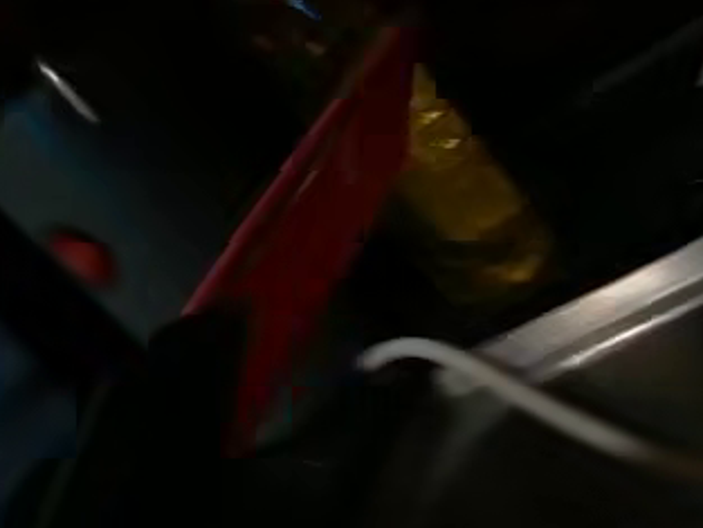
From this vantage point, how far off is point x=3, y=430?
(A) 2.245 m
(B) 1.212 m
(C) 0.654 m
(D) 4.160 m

C

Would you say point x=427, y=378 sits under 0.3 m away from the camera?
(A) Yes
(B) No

B

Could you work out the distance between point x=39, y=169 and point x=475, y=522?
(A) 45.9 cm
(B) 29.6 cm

B

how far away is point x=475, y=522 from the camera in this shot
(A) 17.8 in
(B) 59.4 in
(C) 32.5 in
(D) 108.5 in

A

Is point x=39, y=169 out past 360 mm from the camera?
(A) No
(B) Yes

B

